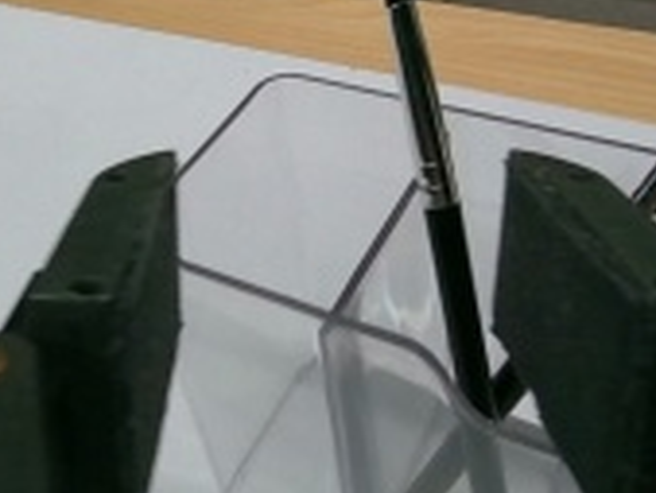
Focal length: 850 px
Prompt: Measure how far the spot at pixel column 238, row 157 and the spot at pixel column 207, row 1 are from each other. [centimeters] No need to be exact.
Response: Approx. 30 centimeters.

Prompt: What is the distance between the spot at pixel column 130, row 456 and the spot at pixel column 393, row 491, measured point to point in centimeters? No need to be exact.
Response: Approx. 10 centimeters.

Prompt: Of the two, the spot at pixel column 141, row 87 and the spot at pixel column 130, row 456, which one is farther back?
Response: The spot at pixel column 141, row 87.

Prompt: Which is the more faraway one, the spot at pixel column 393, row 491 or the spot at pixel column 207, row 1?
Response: The spot at pixel column 207, row 1.

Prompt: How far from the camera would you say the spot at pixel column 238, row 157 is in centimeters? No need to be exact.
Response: Approx. 18 centimeters.

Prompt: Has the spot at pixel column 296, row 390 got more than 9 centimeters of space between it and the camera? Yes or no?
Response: Yes.

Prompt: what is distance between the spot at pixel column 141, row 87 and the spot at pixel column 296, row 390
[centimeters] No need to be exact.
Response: Approx. 24 centimeters.

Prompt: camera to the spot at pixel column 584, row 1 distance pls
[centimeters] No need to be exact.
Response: Approx. 149 centimeters.

